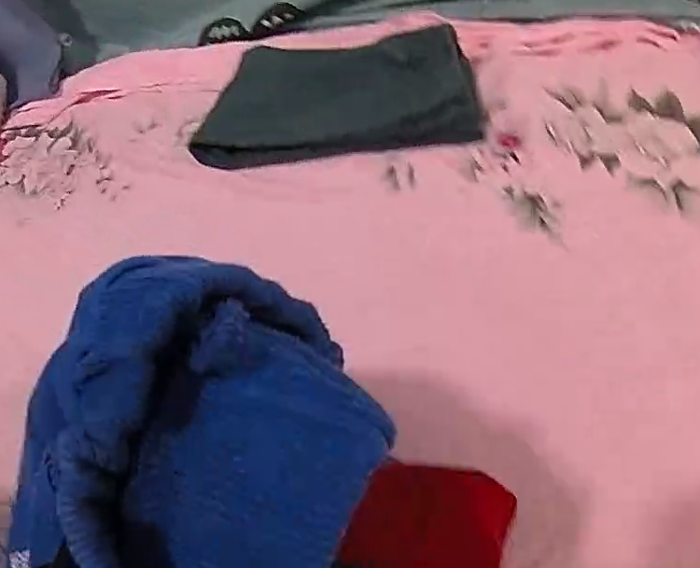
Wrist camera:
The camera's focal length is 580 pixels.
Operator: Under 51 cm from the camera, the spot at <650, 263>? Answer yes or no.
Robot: Yes
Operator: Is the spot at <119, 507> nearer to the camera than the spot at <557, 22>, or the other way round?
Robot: The spot at <119, 507>
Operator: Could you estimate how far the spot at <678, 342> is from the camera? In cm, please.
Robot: 29.2 cm
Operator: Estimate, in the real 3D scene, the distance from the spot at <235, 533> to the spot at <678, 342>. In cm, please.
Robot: 29.1 cm
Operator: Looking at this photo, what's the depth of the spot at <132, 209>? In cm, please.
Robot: 48.9 cm
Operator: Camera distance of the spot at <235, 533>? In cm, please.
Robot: 9.4 cm
